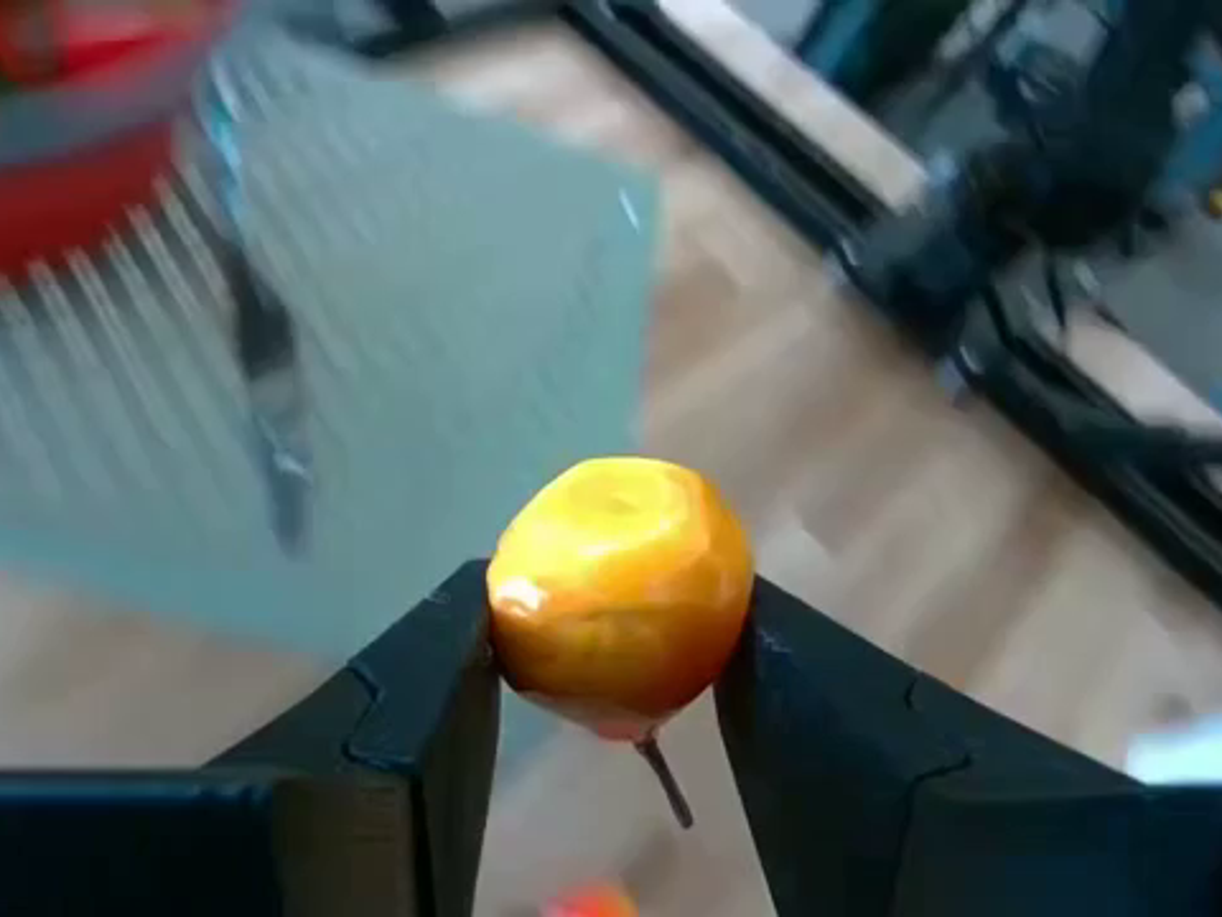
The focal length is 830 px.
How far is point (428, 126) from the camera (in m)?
0.316
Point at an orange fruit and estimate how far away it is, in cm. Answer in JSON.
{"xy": [622, 569], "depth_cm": 8.4}
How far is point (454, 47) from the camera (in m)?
0.603
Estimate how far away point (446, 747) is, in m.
0.067
